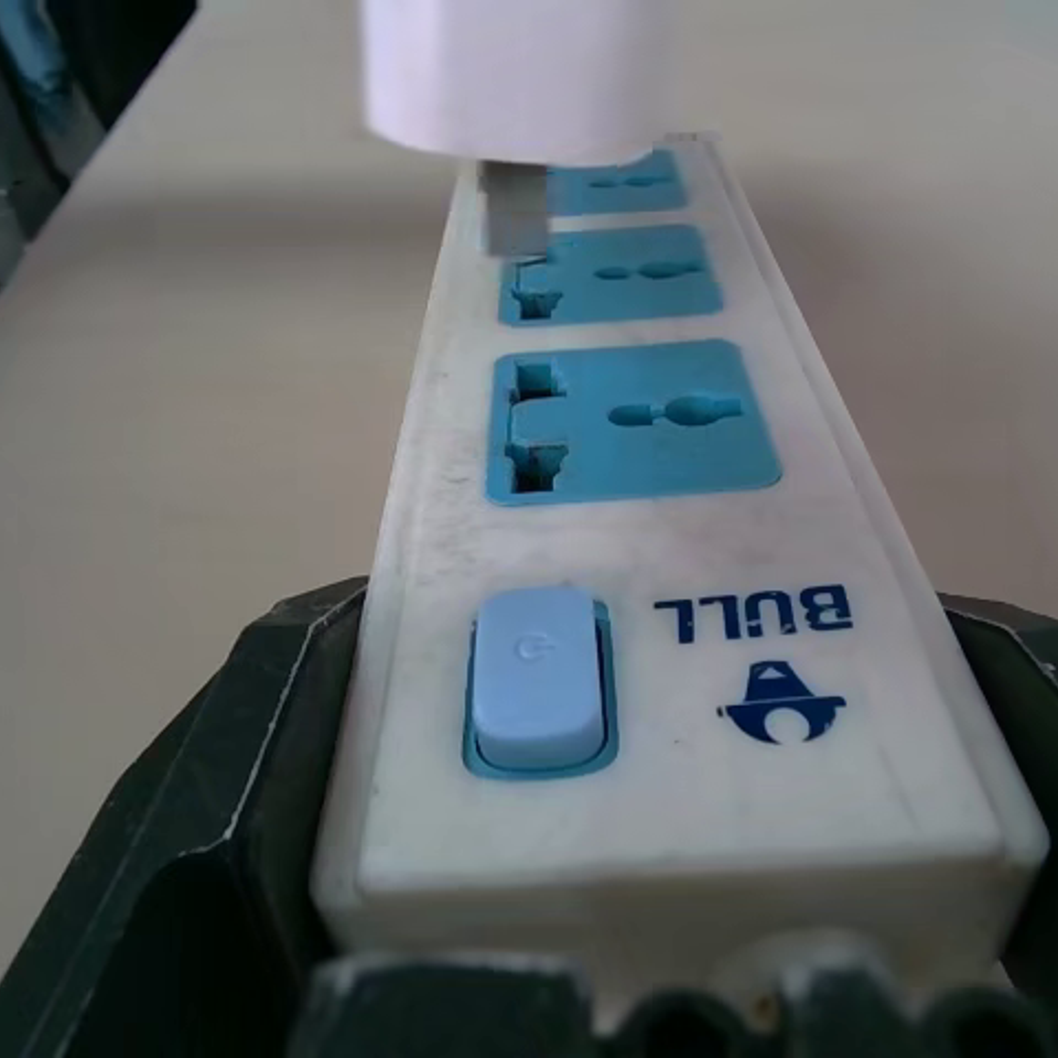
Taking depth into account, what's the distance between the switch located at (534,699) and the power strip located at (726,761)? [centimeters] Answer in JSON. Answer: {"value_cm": 1.6}
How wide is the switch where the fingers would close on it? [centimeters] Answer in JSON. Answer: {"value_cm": 1.0}
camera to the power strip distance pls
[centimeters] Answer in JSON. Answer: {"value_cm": 6.8}
